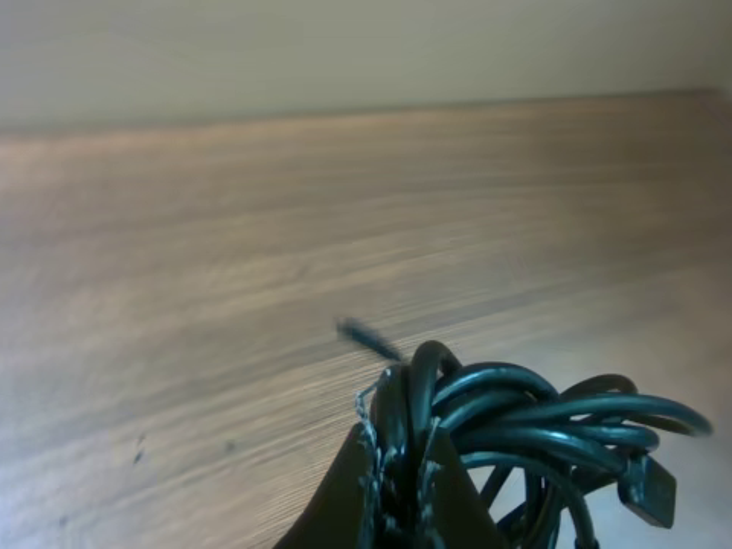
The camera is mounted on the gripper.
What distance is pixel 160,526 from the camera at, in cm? Approx. 29.4 centimetres
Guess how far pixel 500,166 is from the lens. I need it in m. Approx. 0.505 metres
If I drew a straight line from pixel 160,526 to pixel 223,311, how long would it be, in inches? Approx. 5.5 inches
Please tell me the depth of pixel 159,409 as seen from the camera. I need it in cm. Approx. 32.3 centimetres
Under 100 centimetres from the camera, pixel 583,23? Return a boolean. True
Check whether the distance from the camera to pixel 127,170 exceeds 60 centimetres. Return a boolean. False
